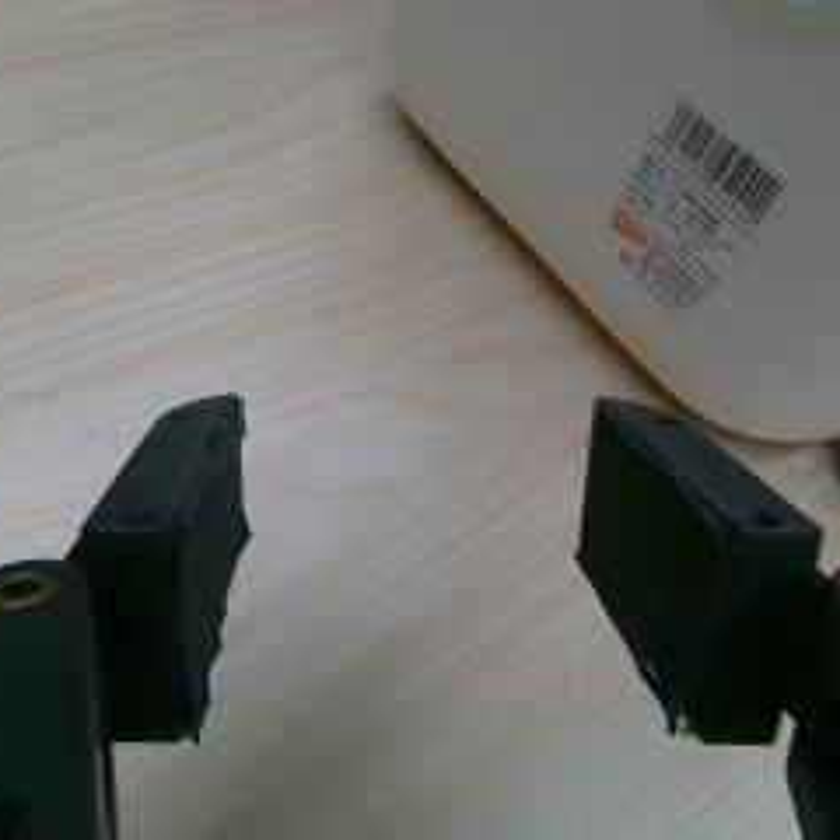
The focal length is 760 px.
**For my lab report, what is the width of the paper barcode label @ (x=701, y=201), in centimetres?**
2.7 centimetres

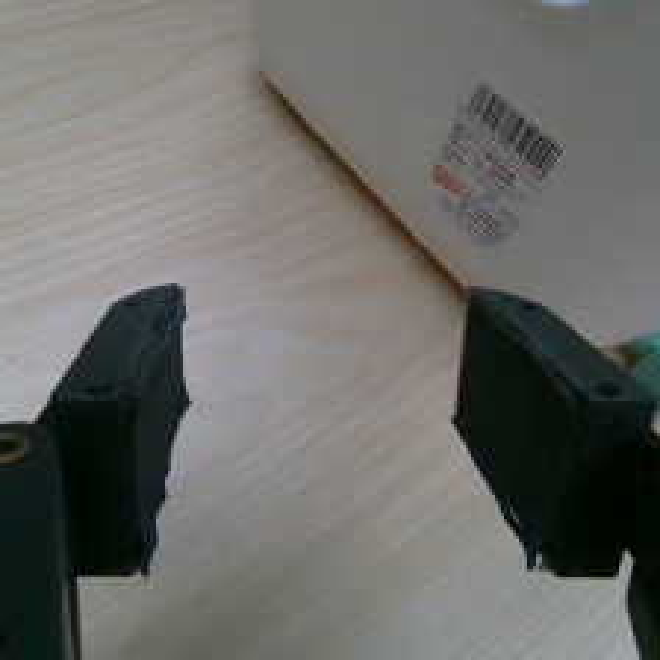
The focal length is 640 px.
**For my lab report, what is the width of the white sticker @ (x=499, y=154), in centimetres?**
2.6 centimetres

